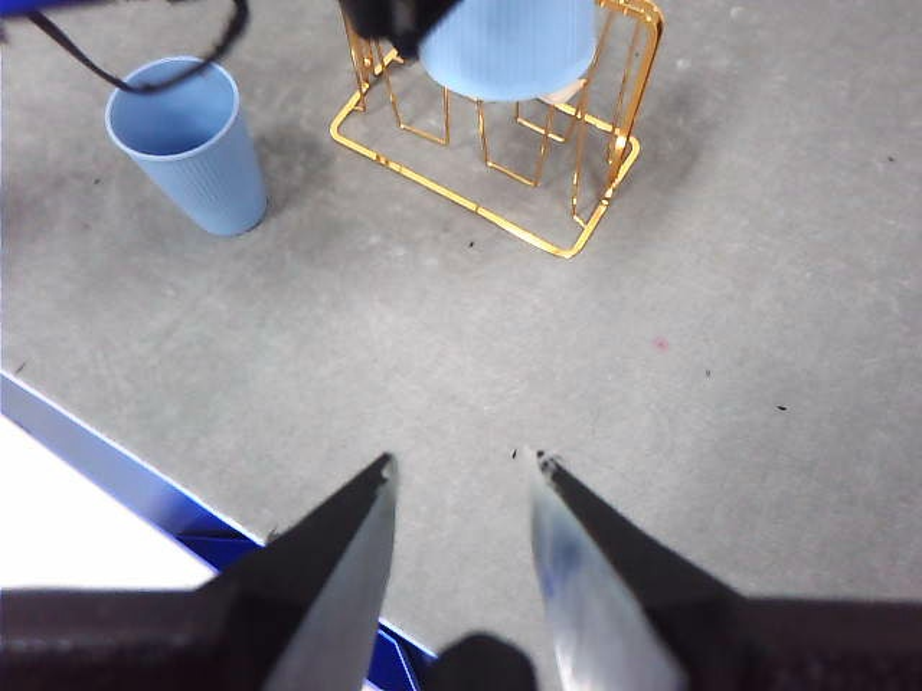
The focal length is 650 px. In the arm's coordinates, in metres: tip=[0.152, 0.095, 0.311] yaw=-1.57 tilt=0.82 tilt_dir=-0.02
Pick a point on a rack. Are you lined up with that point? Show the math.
Rack: at (572, 254)
Spot straight below the gripper: (457, 606)
Gap right in the image ≈ 0.080 m
Gap up in the image ≈ 0.245 m
Image right, in the arm's axes = (cos(yaw), sin(yaw)) = (cos(-1.57), sin(-1.57)) = (0.001, -1.000)
Image up, in the arm's axes = (-sin(yaw), cos(yaw)) = (1.000, 0.001)
Move = gap right * image right + gap up * image up = 0.080 * (0.001, -1.000) + 0.245 * (1.000, 0.001) = (0.245, -0.080) m
Goal = tip + move = (0.152, 0.095) + (0.245, -0.080) = (0.397, 0.015) m
Length of the move = sqrt(0.245^2 + (-0.080)^2) = 0.258 m
Lined up (within 0.02 m)? 0.258 >= 0.02, so no
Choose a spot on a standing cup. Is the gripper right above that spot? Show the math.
Standing cup: at (188, 136)
Spot straight below the gripper: (457, 606)
Gap right in the image ≈ -0.199 m
Gap up in the image ≈ 0.304 m
Image right, in the arm's axes = (cos(yaw), sin(yaw)) = (cos(-1.57), sin(-1.57)) = (0.001, -1.000)
Image up, in the arm's axes = (-sin(yaw), cos(yaw)) = (1.000, 0.001)
Move = gap right * image right + gap up * image up = -0.199 * (0.001, -1.000) + 0.304 * (1.000, 0.001) = (0.304, 0.199) m
Goal = tip + move = (0.152, 0.095) + (0.304, 0.199) = (0.456, 0.294) m
Length of the move = sqrt(0.304^2 + 0.199^2) = 0.363 m
Lined up (within 0.02 m)? 0.363 >= 0.02, so no
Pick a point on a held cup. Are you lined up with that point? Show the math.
Held cup: at (506, 43)
Spot straight below the gripper: (457, 606)
Gap right in the image ≈ 0.015 m
Gap up in the image ≈ 0.230 m
Image right, in the arm's axes = (cos(yaw), sin(yaw)) = (cos(-1.57), sin(-1.57)) = (0.001, -1.000)
Image up, in the arm's axes = (-sin(yaw), cos(yaw)) = (1.000, 0.001)
Move = gap right * image right + gap up * image up = 0.015 * (0.001, -1.000) + 0.230 * (1.000, 0.001) = (0.230, -0.015) m
Goal = tip + move = (0.152, 0.095) + (0.230, -0.015) = (0.382, 0.080) m
Length of the move = sqrt(0.230^2 + (-0.015)^2) = 0.230 m
Lined up (within 0.02 m)? 0.230 >= 0.02, so no
